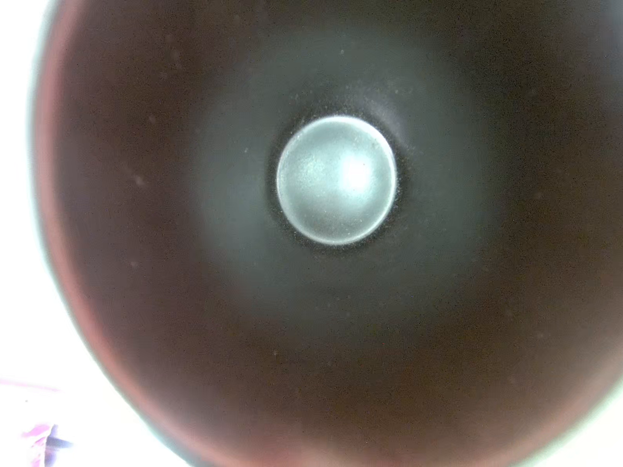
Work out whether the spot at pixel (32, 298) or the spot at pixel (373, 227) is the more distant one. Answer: Of the spot at pixel (32, 298) and the spot at pixel (373, 227), the more remote from the camera is the spot at pixel (32, 298).
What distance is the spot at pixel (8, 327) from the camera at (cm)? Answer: Relative to the camera, the spot at pixel (8, 327) sits at a depth of 16.2 cm.
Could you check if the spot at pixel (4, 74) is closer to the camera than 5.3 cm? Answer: No
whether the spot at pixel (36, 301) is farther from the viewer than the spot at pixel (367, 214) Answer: Yes
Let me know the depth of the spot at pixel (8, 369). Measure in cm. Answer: The camera sees the spot at pixel (8, 369) at a depth of 16.8 cm.
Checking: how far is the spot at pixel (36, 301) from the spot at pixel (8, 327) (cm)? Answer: The Euclidean distance from the spot at pixel (36, 301) to the spot at pixel (8, 327) measures 2.7 cm.
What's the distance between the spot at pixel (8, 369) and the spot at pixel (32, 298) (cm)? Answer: The 3D distance between the spot at pixel (8, 369) and the spot at pixel (32, 298) comes to 5.1 cm.
